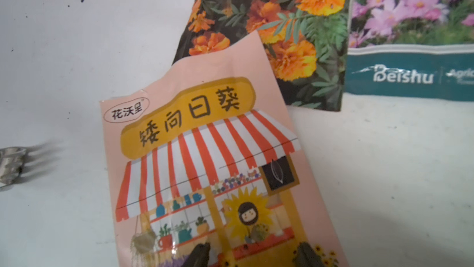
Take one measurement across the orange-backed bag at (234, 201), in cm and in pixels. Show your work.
True size ≈ 11.8 cm
Edge pixels: (117, 248), (311, 171)
Size in pixels = sqrt((311 - 117)^2 + (248 - 171)^2) = 209 px
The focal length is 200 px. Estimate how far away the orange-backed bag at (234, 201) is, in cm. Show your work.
Depth = focal length * true size / size in pixels = 200 * 11.8 / 209 = 11.3 cm
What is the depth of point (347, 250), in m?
0.093
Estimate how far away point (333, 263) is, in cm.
9.3
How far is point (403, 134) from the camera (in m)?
0.099
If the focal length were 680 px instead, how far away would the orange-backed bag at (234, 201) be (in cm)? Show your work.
Depth = focal length * true size / size in pixels = 680 * 11.8 / 209 = 38.4 cm
